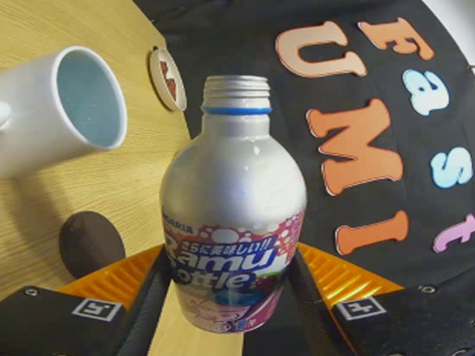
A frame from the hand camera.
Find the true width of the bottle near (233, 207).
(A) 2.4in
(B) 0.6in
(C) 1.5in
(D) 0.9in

A

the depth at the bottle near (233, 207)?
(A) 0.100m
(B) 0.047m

A

